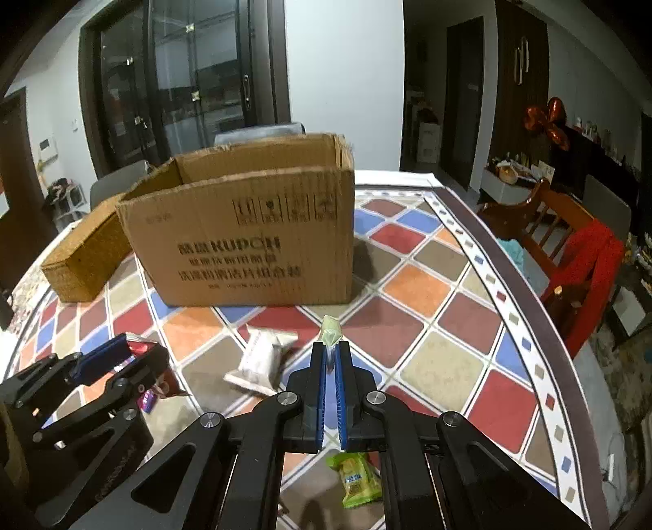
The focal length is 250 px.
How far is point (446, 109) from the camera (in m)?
2.408
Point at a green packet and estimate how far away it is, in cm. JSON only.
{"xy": [357, 479], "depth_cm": 13.3}
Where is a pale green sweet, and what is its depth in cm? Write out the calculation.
Position in the image: (331, 331)
Edges: (320, 328), (343, 336)
Apparent size = √((343 − 320)² + (336 − 328)²) = 24 px
Actual size ≈ 1.3 cm
Distance = focal length × actual size / apparent size = 250 × 1.3 / 24 = 13.5 cm
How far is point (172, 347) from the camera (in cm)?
23.1
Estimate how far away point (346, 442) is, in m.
0.066
